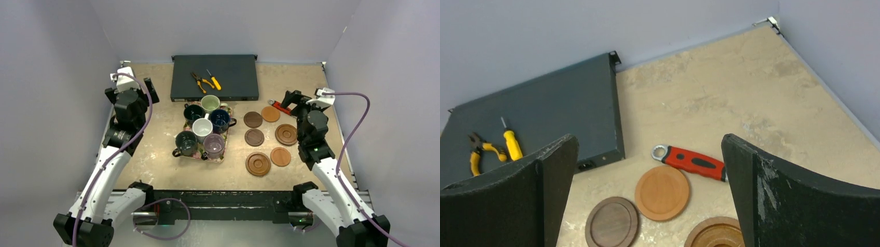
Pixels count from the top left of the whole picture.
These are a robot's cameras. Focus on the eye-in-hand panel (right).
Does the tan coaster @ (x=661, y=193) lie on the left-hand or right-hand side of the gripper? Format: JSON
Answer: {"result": "right"}
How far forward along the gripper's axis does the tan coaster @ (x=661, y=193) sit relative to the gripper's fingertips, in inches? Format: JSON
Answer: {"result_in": 2.7}
